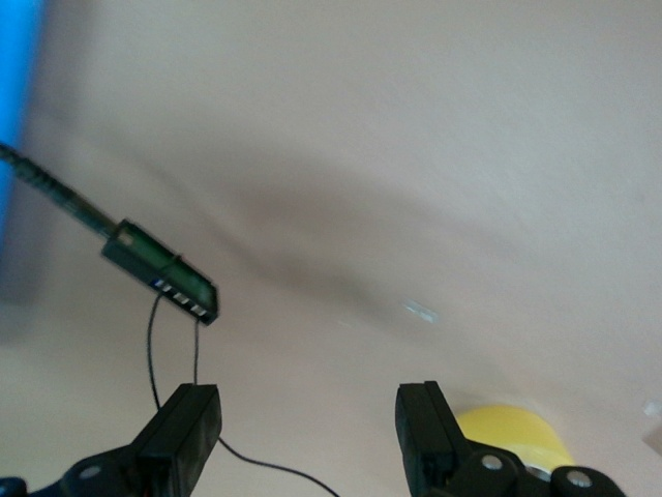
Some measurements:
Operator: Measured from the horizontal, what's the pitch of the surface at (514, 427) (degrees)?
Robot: roughly 70°
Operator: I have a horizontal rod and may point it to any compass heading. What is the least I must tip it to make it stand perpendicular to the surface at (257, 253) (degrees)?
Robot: roughly 90°
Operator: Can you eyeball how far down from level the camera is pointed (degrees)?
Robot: roughly 76°
